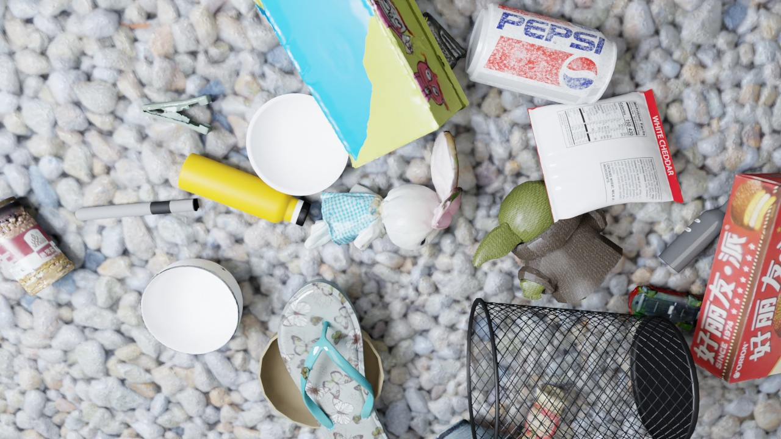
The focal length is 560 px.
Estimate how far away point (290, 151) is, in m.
0.60
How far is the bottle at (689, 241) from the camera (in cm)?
65.8
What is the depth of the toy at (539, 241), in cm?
63.4
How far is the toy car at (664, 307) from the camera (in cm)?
68.4
